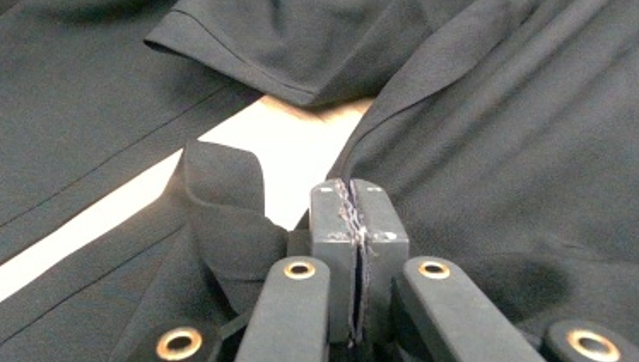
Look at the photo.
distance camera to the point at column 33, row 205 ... 176 mm
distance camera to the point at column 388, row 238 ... 77 mm
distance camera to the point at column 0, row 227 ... 170 mm
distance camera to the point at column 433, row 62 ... 168 mm
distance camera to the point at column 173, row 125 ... 202 mm
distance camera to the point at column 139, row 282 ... 138 mm
